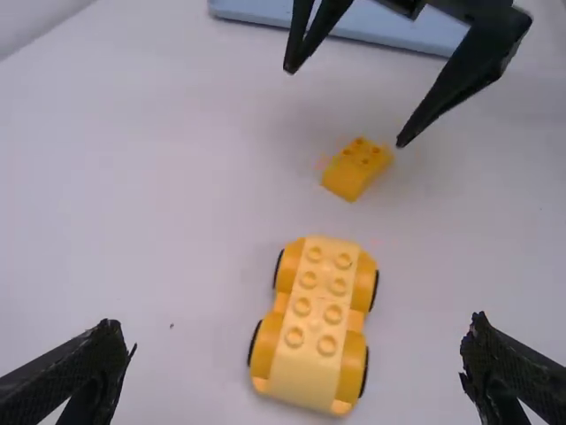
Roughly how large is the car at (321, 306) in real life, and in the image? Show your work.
Physical size ≈ 9.0 cm
Opposite edges: (297, 405), (339, 239)
Size in pixels = √((339 - 297)² + (405 - 239)²) = 171 px
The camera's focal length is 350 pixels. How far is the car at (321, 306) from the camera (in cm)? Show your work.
Distance from the camera = focal length · physical size / size in pixels = 350 · 9.0 / 171 = 18.4 cm
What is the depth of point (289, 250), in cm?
20.5
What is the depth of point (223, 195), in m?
0.272
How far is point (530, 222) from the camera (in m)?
0.261
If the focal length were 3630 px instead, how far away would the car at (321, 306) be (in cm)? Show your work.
Distance from the camera = focal length · physical size / size in pixels = 3630 · 9.0 / 171 = 191.1 cm
